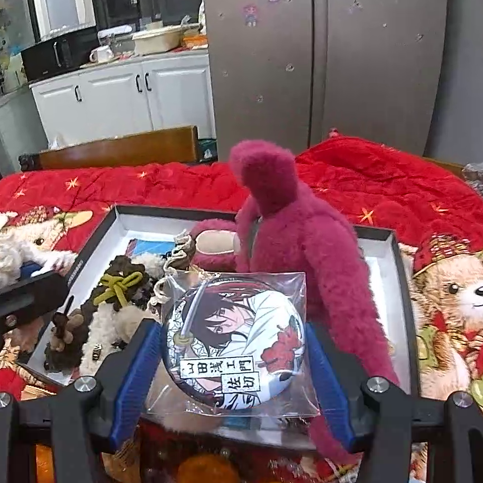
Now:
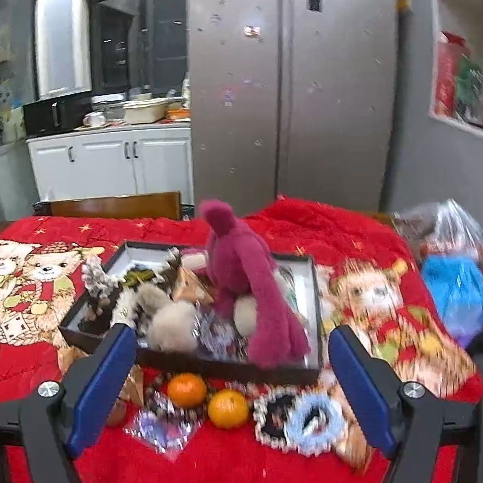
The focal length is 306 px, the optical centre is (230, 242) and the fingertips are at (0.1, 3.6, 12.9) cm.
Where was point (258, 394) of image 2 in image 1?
[318, 479]
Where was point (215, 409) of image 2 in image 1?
out of view
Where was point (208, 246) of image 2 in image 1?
[243, 221]
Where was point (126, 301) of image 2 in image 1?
[101, 326]
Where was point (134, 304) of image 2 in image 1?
[113, 333]
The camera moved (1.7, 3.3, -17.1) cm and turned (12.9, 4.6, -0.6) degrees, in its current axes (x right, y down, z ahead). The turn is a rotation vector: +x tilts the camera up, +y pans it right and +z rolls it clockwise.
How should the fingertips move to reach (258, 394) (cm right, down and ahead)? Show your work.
Same point in image 1: (318, 479)
Lens distortion: too large to triangulate
Depth ≈ 29.4 cm
Right of the camera ≈ 3.0 cm
Down from the camera ≈ 16.1 cm
From the fingertips = (right, down, depth) - fingertips = (3.0, 16.1, 29.4) - (0.1, 3.6, 12.9) = (2.9, 12.5, 16.5) cm
Would the fingertips close on that exact spot? no
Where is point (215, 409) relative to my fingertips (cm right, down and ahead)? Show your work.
Same point in image 1: out of view, so can't triangulate
Depth ≈ 26.1 cm
Right of the camera ≈ -1.5 cm
Down from the camera ≈ 16.0 cm
From the fingertips = (right, down, depth) - fingertips = (-1.5, 16.0, 26.1) - (0.1, 3.6, 12.9) = (-1.6, 12.4, 13.2) cm
Would the fingertips close on that exact spot? no
